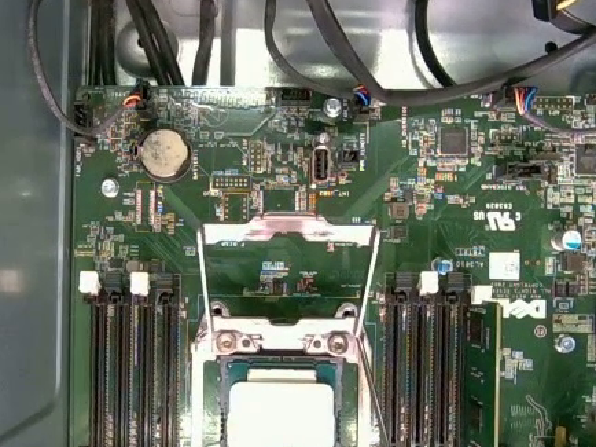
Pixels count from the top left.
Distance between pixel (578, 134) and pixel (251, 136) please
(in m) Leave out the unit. 0.134
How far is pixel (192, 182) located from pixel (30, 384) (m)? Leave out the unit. 0.102
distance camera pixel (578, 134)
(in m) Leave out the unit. 0.232
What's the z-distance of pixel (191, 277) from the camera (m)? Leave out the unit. 0.228
